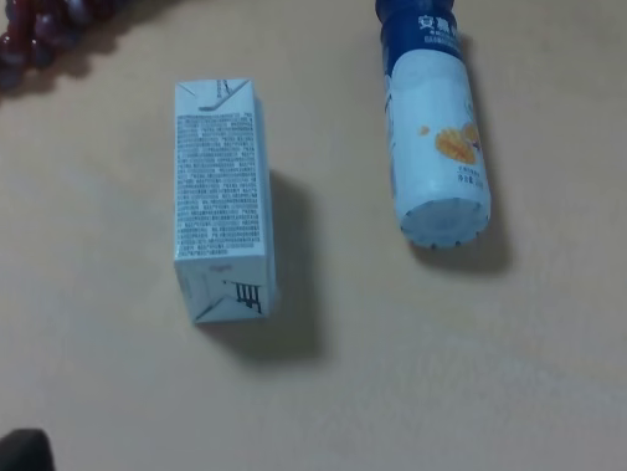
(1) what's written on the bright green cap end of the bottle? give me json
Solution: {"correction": "the bottle has no bright green cap end; its top part is dark blue", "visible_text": "white chinese characters on the dark blue part"}
(2) Estimate the distance between the camera and the white-and-blue cylindrical tube at pixel x=436, y=112. I need it in cm.
Solution: ~40.7 centimeters.
(3) Distance between the spot at pixel x=180, y=189 and the white-and-blue cylindrical tube at pixel x=436, y=112 please
I need it in cm.
Solution: ~14.7 centimeters.
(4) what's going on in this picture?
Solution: a small drink carton and a blue and white bottle are lying on a plain tan surface, with some dark red grapes in one corner and a bit of something black in another.
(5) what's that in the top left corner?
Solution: it's a bunch of dark red grapes, partly cut off by the edge.
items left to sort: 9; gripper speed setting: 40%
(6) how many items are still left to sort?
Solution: there are 9 items left to sort.
